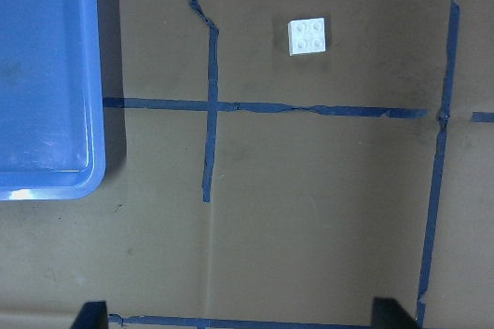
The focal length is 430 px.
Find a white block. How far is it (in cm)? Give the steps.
Pixel: (306, 32)
Endpoints: (289, 38), (324, 35)
Apparent span = √((324 - 289)² + (38 - 35)²) = 35 px
Physical span ≈ 3.4 cm
Depth = focal length × physical span / apparent span = 430 × 3.4 / 35 = 41.8 cm
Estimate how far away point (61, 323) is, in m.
0.479
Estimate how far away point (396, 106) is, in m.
0.438
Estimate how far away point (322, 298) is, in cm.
46.8
